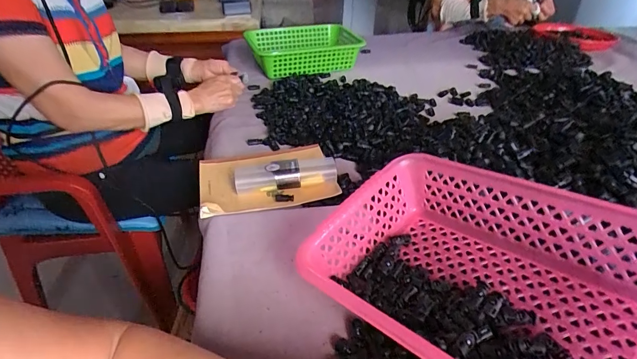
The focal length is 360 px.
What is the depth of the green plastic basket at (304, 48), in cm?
102.5
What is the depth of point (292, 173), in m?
0.549
